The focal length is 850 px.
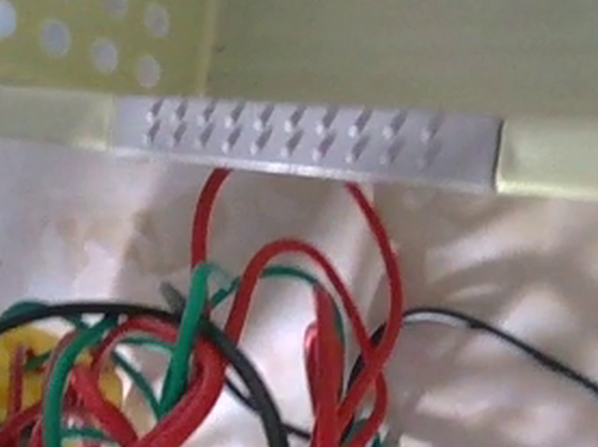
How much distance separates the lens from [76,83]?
0.228m

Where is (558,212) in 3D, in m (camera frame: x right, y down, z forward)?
(0.061, -0.002, 0.197)

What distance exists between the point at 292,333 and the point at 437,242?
0.050 metres

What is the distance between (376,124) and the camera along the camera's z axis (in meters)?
0.131

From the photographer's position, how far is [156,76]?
0.250m

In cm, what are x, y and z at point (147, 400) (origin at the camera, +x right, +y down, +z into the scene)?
(-4.4, 5.2, 25.2)

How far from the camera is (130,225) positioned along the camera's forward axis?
0.911ft

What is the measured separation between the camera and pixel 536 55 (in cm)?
20.3

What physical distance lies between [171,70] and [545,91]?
0.110m

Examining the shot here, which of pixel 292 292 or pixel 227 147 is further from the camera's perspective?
pixel 292 292

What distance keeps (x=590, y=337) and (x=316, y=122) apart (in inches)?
3.61

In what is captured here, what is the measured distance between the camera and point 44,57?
22.1cm

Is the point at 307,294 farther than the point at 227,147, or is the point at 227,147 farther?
the point at 307,294

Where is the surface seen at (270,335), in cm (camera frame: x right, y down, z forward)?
(-0.8, 3.2, 24.0)

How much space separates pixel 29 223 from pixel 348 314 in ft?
0.459

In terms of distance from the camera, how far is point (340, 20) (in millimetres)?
238

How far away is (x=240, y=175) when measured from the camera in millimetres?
254

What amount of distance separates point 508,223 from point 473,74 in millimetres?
39

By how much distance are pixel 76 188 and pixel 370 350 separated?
0.434 feet

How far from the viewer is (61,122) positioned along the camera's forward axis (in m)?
0.174
